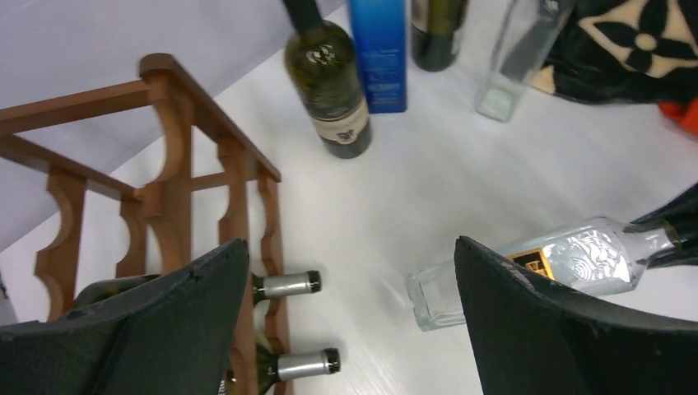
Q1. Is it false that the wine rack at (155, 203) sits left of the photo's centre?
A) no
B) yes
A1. A

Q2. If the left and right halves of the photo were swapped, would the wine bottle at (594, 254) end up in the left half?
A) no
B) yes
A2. B

